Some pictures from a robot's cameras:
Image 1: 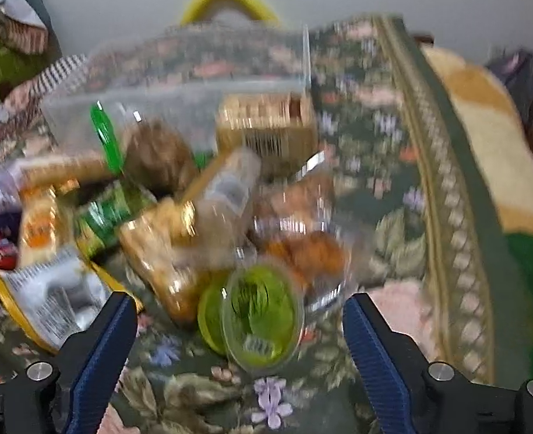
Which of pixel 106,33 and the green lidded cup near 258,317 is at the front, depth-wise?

The green lidded cup near 258,317

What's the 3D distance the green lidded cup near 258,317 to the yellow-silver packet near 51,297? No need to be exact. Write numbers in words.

Four inches

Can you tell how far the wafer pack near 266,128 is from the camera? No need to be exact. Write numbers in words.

Ten inches

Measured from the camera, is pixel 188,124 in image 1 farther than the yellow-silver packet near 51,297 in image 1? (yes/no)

Yes

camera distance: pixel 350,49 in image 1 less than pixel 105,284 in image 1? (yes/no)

No

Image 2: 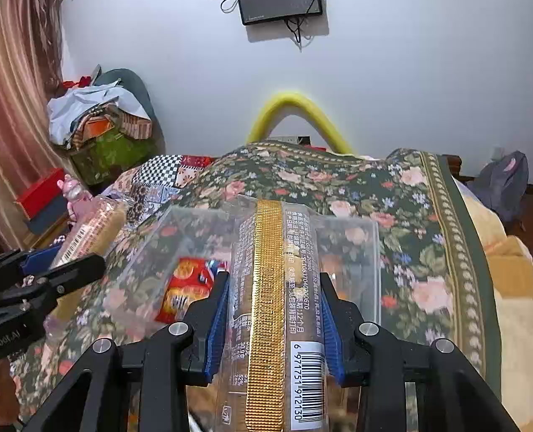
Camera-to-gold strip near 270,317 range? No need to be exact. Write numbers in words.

Three inches

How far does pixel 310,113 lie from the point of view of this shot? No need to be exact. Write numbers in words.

Fifty-one inches

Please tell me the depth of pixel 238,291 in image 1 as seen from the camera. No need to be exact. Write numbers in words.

Six inches

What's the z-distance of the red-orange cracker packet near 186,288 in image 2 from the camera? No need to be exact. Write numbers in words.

Eleven inches

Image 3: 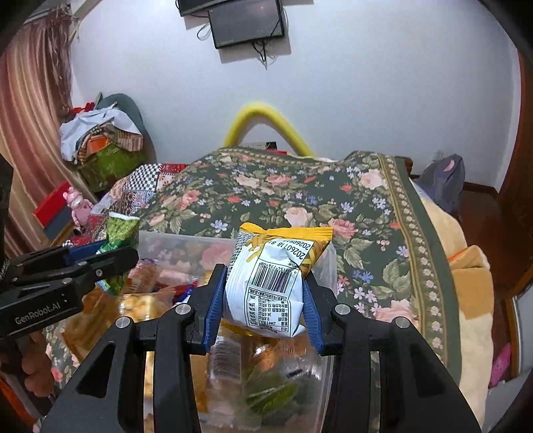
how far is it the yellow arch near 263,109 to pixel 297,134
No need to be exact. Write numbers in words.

Ten inches

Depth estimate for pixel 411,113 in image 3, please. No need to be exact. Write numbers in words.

Thirty-five inches

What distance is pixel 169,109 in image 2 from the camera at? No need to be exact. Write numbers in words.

Fifty-eight inches

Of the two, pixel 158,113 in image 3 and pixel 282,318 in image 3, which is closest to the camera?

Pixel 282,318 in image 3

